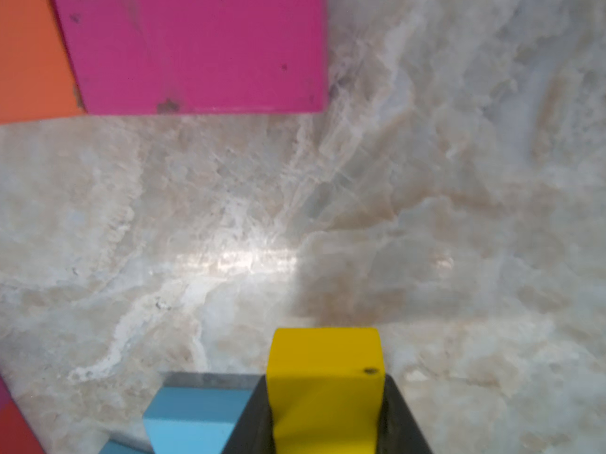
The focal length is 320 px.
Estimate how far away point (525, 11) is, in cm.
7.8
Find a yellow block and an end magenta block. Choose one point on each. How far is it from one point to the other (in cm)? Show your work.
Yellow block: at (326, 363), depth ~ 7.9 cm
End magenta block: at (198, 38), depth ~ 7.5 cm
Difference across the image ~ 8.0 cm
Depth difference = 7.9 - 7.5 = 0.4 cm
Distance = sqrt(difference across the image**2 + depth difference**2) = sqrt(8.0**2 + 0.4**2) = 8.0 cm
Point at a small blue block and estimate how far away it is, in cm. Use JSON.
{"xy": [189, 416], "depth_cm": 12.3}
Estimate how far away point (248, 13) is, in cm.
7.2
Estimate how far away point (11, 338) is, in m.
0.134
